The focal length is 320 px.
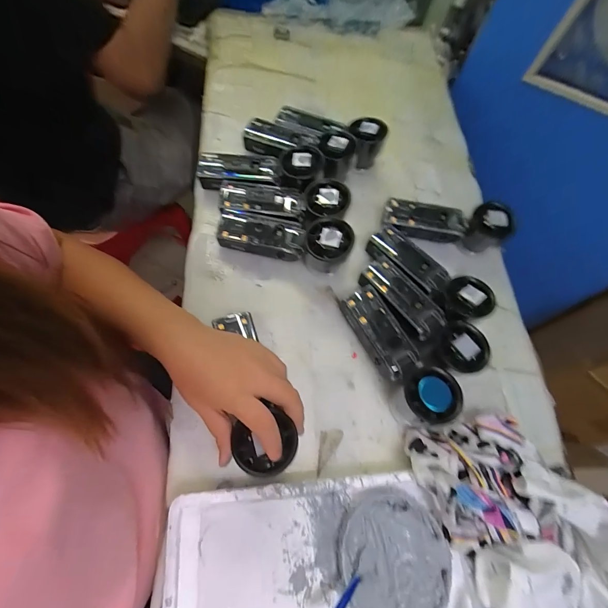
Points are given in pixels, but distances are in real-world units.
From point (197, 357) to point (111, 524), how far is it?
0.431ft

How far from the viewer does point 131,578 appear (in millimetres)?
231

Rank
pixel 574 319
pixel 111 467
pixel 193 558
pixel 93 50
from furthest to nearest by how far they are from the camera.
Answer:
pixel 574 319 > pixel 93 50 > pixel 193 558 > pixel 111 467

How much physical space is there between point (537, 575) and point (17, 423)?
1.311 ft

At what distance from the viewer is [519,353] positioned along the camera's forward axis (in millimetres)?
423

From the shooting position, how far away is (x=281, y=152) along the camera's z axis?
0.451 meters

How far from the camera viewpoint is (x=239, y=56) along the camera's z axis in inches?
24.17

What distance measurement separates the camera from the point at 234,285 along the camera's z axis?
39.4 cm

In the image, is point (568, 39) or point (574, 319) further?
point (574, 319)

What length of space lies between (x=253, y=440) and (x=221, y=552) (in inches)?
3.95

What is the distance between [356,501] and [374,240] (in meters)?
0.302

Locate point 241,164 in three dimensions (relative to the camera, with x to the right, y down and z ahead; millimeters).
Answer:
(-86, -188, 432)

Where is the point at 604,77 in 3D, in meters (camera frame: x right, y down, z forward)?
(0.553, -0.418, 0.627)

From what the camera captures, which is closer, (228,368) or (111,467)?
(111,467)

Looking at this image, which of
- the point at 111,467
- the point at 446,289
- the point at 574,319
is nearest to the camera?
the point at 111,467

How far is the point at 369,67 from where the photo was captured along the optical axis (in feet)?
2.121

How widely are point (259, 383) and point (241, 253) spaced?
0.202 meters

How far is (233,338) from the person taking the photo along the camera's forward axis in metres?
0.302

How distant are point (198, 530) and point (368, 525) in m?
0.157

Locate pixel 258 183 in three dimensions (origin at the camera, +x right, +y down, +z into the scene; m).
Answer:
(-0.062, -0.161, 0.427)

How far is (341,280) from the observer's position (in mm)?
416

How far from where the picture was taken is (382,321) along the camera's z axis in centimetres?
36.1

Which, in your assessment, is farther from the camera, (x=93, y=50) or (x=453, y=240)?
(x=93, y=50)
